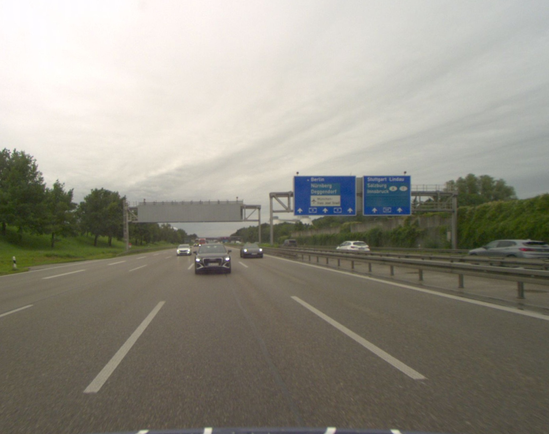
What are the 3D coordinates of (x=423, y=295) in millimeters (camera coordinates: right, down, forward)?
(3874, 2164, 10691)

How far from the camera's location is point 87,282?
49.2 feet

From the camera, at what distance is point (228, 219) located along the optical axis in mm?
63762

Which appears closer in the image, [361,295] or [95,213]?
[361,295]

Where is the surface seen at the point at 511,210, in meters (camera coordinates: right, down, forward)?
(27.41, -0.50, 49.80)

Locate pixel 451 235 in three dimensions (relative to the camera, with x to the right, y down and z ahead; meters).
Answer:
(24.99, 3.03, 59.24)

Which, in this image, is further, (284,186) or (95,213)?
(95,213)

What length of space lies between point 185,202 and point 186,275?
48110 millimetres

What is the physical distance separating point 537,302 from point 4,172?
55.7 metres

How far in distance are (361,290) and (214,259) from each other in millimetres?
7721

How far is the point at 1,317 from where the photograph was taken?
762 centimetres

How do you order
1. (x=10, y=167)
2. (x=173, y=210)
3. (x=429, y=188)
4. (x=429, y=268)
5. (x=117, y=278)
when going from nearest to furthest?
(x=429, y=268) → (x=117, y=278) → (x=10, y=167) → (x=429, y=188) → (x=173, y=210)

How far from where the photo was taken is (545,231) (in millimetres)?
41741

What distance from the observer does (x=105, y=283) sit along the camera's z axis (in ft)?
47.4

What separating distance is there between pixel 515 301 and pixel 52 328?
34.6 ft

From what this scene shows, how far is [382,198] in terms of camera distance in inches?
2207

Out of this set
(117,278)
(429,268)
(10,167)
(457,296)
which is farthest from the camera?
(10,167)

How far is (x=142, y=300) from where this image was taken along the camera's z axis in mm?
10103

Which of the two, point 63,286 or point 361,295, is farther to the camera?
point 63,286

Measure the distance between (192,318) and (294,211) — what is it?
45.8m

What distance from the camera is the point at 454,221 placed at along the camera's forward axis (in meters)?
58.7

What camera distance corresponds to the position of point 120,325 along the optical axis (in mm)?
7023

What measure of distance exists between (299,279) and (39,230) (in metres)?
45.4
